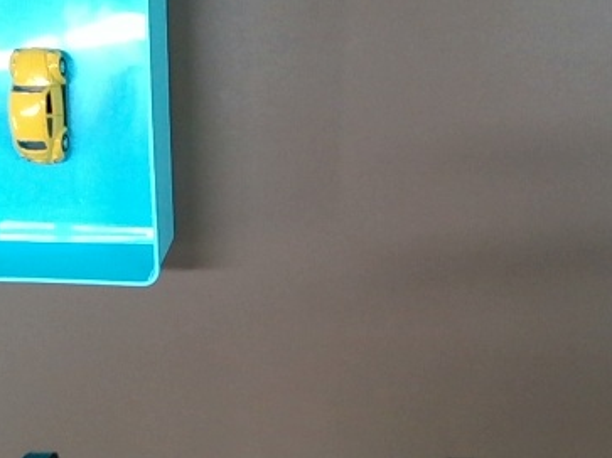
Q: If the yellow beetle car were nudged toward the picture's centre line, which way would it travel, right or left?
A: right
Q: If the wrist turned the camera away from the yellow beetle car, would it be turning left or right?
A: right
